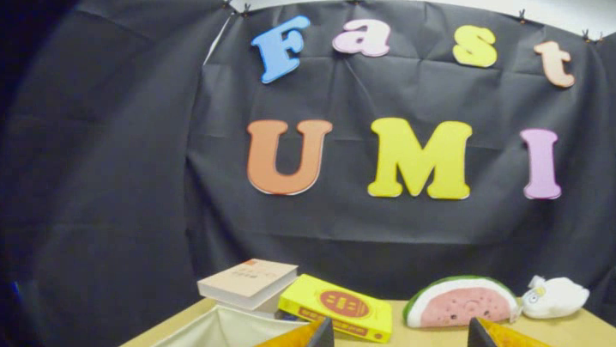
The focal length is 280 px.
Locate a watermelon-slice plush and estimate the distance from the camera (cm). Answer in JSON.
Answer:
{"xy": [462, 303], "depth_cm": 51.0}

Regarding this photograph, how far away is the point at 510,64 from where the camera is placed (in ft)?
2.838

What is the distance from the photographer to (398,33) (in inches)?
40.27

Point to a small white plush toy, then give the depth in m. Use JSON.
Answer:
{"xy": [554, 298], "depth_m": 0.411}

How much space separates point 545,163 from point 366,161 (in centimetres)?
68.9

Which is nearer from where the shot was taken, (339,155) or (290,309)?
(290,309)

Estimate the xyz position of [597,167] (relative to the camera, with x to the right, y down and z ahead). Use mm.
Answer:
(1110, -68, 641)

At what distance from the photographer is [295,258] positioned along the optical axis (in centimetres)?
97.8

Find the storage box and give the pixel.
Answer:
[196, 337]

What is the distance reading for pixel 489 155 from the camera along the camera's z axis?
0.840m

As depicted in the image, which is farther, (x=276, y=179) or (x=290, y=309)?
(x=276, y=179)

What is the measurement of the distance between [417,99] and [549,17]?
1.061m

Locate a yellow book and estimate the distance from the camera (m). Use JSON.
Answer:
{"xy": [336, 307], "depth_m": 0.571}

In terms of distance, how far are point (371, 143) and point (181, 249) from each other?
909 mm

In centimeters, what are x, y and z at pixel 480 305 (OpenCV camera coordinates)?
(38.8, 36.7, 49.3)

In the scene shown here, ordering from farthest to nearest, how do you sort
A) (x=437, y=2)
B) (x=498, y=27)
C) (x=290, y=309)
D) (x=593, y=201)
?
(x=437, y=2) > (x=498, y=27) > (x=593, y=201) > (x=290, y=309)

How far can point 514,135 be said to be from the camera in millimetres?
819

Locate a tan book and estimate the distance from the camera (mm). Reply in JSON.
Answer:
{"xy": [247, 283], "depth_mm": 644}

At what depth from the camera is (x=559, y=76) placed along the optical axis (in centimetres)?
77.2

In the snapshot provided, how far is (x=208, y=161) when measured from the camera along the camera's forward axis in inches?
44.01

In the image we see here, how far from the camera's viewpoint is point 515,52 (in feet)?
2.840

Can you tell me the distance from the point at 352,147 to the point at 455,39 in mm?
714
